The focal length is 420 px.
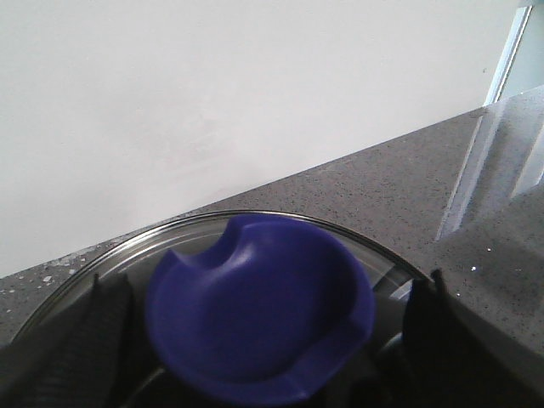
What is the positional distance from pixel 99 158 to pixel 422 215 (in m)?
0.33

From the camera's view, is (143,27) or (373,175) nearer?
(143,27)

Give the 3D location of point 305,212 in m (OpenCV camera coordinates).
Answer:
(0.035, 0.027, 0.439)

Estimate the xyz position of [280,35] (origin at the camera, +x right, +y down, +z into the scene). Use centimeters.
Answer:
(0.7, -14.1, 39.0)

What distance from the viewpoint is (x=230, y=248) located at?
12.8cm

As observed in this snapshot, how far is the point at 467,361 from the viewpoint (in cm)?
8.6

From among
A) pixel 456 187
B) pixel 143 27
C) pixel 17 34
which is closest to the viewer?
pixel 17 34

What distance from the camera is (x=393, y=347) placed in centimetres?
15.4

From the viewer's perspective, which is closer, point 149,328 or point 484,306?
point 149,328

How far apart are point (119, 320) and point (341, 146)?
449 millimetres

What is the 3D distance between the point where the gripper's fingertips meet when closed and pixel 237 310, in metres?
0.009

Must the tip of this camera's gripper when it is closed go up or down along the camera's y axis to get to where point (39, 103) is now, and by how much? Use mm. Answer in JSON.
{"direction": "up", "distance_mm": 94}

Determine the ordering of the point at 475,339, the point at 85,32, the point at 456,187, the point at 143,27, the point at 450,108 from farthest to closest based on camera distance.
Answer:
the point at 450,108 → the point at 456,187 → the point at 143,27 → the point at 85,32 → the point at 475,339

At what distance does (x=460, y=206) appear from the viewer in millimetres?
470

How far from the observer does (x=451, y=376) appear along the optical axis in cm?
9.2

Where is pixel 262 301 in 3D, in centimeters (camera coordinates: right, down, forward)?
(-0.3, 3.2, 11.9)

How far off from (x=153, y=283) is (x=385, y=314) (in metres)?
0.10

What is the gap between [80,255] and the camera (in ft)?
1.25

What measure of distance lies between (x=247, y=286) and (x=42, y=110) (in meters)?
0.26

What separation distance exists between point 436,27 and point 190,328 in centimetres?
49.9

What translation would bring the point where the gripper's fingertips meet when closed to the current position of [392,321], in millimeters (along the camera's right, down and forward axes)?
(47, 19, 47)

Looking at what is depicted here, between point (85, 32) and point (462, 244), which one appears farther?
point (462, 244)

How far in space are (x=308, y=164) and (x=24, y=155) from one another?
29.7 centimetres

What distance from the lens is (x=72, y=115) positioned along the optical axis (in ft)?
1.06

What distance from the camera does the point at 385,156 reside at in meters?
0.53

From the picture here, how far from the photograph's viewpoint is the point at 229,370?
102mm

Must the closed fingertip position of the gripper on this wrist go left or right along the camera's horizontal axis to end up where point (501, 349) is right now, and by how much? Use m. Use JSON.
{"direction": "right", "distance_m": 0.044}
